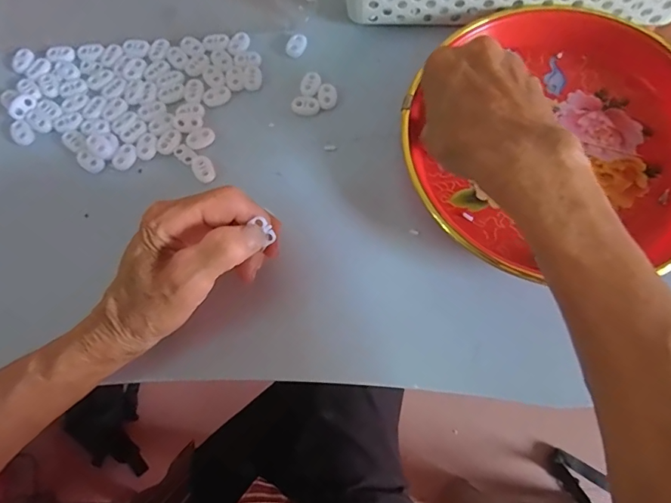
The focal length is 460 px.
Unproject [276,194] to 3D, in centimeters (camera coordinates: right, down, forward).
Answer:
(-4.5, -4.3, 34.6)

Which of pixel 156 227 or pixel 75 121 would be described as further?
pixel 75 121

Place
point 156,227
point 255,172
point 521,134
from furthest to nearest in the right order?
1. point 255,172
2. point 156,227
3. point 521,134

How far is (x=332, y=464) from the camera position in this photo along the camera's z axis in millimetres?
417

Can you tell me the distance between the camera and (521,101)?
24.1 centimetres

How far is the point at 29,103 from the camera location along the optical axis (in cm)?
36.6

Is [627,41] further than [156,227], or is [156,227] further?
[627,41]

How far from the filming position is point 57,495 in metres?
0.913

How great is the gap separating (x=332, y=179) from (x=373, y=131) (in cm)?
5.2

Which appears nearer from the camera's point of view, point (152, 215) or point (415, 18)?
point (152, 215)

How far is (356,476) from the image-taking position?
408 millimetres

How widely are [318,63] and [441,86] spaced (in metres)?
0.146

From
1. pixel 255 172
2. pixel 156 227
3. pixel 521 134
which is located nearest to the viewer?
pixel 521 134

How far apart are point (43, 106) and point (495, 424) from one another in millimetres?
923

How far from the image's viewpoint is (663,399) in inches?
6.96

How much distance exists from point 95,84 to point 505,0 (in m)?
0.334

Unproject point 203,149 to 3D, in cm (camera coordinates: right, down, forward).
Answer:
(-10.3, -8.0, 35.4)

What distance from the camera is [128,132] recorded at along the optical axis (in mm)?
359

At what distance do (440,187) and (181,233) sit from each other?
187 millimetres

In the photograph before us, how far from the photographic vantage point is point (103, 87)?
0.372 metres

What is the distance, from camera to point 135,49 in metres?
0.382

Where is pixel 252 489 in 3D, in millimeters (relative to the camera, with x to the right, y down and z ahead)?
(-73, 207, 396)
